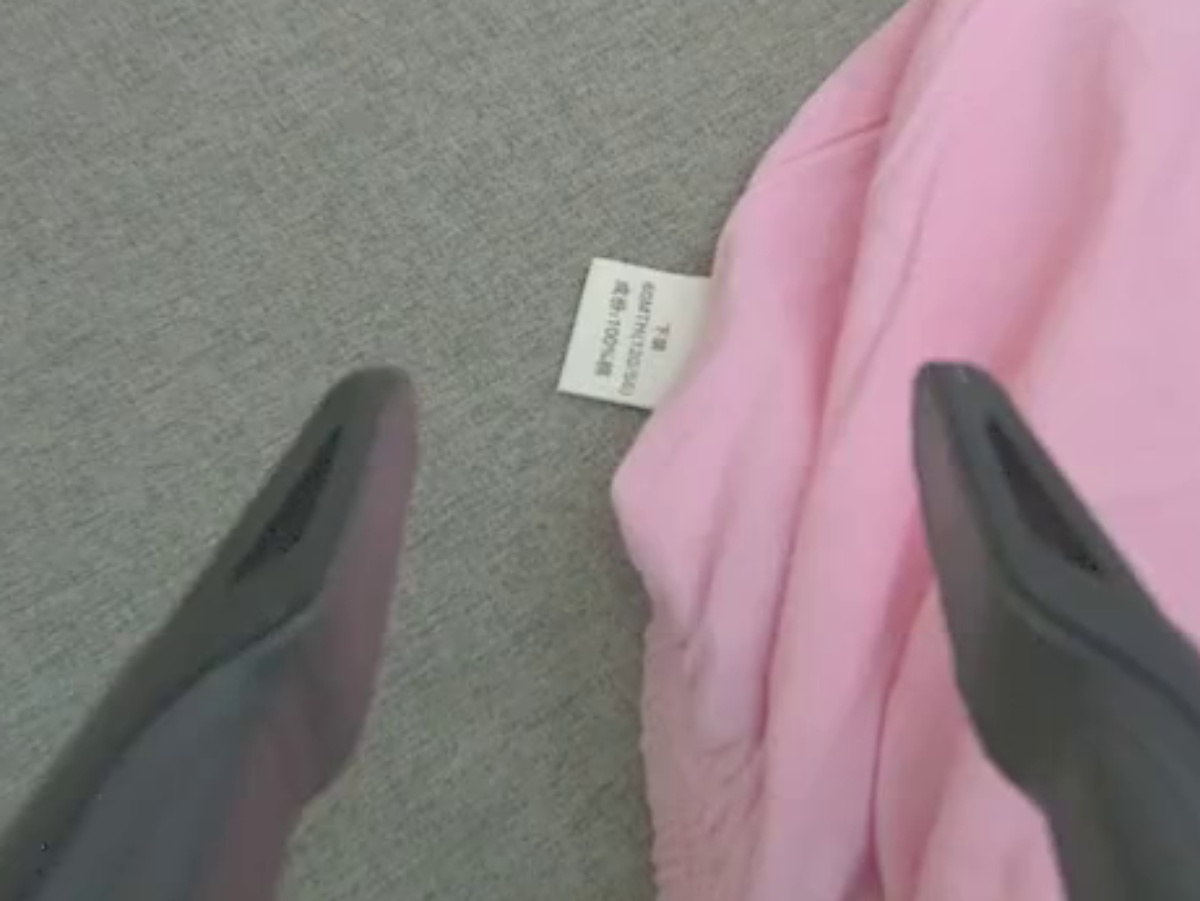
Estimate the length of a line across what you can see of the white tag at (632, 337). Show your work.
Physical size ≈ 2.6 cm
Opposite edges: (620, 404), (646, 268)
Apparent size = √((646 - 620)² + (404 - 268)²) = 138 px
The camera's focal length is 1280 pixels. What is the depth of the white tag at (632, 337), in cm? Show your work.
Distance from the camera = focal length · physical size / apparent size = 1280 · 2.6 / 138 = 24.1 cm
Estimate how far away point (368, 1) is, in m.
0.259
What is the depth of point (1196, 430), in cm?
19.8
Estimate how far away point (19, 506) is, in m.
0.204
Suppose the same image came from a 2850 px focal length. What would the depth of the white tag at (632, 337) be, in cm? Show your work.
Distance from the camera = focal length · physical size / apparent size = 2850 · 2.6 / 138 = 53.7 cm
